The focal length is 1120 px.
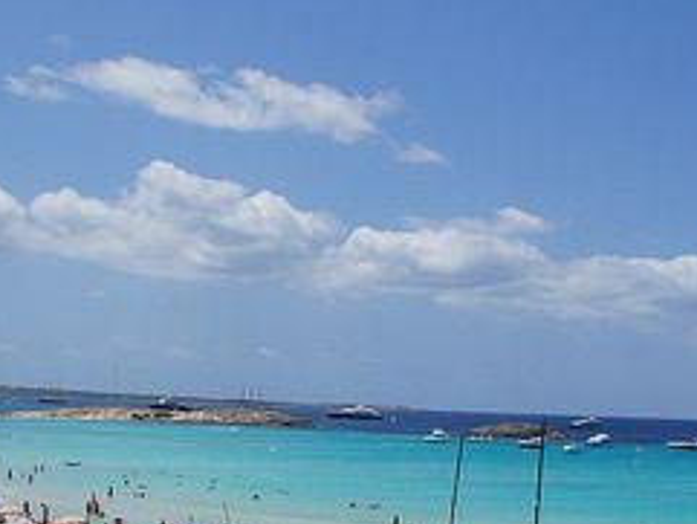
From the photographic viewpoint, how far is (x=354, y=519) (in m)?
56.6

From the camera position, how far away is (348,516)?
5799 centimetres

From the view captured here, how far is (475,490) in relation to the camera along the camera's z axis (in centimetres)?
7688

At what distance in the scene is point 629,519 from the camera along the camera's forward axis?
201 ft

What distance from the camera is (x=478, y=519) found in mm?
58388

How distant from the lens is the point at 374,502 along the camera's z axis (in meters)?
66.5

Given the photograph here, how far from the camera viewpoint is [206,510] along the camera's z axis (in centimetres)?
5843

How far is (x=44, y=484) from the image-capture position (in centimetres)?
6920

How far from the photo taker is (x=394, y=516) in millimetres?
57416
